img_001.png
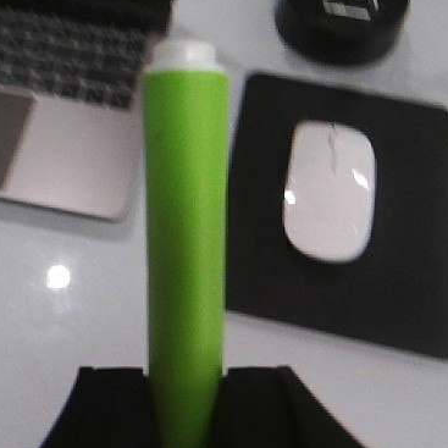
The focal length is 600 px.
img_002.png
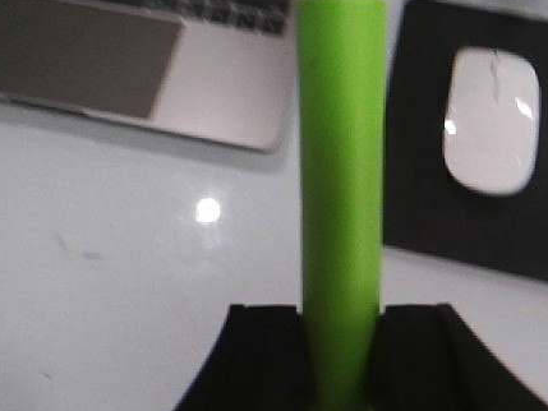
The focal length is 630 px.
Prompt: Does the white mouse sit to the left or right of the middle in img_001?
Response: right

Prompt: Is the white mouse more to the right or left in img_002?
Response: right

